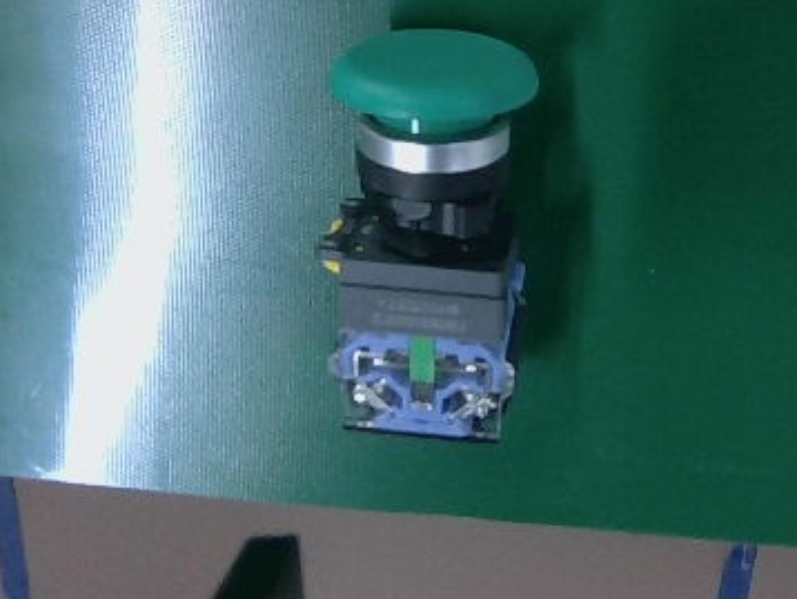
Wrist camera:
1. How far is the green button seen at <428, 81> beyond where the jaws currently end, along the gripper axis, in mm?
34 mm
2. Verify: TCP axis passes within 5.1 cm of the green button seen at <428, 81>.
No
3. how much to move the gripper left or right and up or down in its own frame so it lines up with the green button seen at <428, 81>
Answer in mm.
Left 31 mm, up 72 mm
